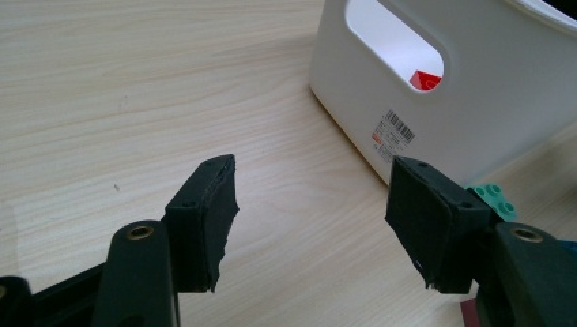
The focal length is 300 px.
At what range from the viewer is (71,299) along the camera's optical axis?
60mm

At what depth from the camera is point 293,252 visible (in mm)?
194

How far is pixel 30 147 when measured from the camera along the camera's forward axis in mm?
203

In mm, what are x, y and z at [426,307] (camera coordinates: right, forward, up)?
(89, 189, -92)

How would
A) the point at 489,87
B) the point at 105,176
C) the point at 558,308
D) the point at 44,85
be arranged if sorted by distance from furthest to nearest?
the point at 44,85 > the point at 105,176 > the point at 489,87 > the point at 558,308

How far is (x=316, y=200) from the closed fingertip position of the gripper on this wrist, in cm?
10.9

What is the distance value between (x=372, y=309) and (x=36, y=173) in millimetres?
234

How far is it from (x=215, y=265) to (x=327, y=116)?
0.703ft

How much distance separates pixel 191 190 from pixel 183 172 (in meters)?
0.14

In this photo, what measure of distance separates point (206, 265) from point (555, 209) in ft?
1.04

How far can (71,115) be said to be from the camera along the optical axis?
225 mm

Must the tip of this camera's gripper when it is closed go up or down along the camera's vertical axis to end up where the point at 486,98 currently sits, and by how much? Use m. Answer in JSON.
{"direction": "up", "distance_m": 0.039}

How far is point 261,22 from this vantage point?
34.6 cm

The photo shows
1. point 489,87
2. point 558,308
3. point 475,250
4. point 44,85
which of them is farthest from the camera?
point 44,85

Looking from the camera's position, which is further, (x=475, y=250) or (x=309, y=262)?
(x=309, y=262)

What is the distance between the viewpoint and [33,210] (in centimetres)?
18.0

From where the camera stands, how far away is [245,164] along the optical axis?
0.23m

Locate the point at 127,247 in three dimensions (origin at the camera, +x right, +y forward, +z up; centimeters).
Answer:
(-3.4, 6.3, -1.8)

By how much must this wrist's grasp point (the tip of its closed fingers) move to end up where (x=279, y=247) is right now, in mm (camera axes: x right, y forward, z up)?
(-15, 81, -48)

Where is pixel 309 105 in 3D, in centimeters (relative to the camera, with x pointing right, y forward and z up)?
(2.0, 27.8, 5.4)

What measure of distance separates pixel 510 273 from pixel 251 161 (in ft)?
0.62

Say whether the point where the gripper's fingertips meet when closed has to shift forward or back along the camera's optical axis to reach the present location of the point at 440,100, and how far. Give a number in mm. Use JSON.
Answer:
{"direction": "forward", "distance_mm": 49}

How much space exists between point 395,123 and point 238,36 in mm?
211

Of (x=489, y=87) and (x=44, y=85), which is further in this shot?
(x=44, y=85)

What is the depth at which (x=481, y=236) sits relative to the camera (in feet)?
0.23

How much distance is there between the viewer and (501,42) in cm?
12.8

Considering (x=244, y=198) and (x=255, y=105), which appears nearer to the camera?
(x=244, y=198)
